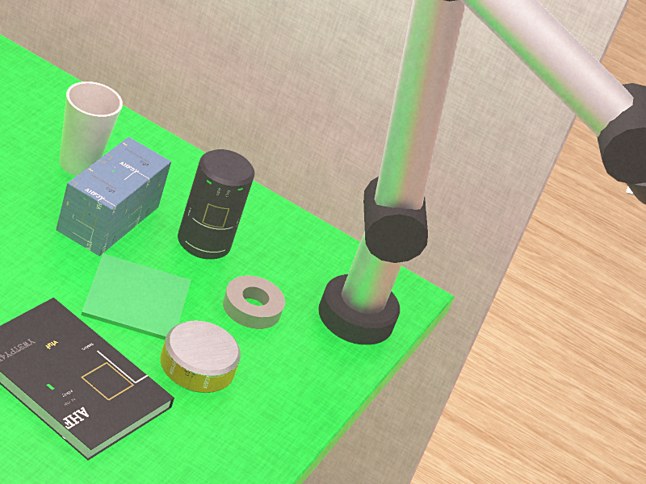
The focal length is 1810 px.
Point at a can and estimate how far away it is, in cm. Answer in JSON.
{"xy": [216, 204], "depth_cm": 209.5}
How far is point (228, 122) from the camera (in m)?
2.536
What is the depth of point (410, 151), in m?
1.954
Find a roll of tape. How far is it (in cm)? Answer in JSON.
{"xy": [249, 310], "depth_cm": 207.5}
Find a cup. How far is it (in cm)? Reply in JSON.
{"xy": [87, 124], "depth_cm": 214.5}
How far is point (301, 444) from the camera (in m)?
1.963
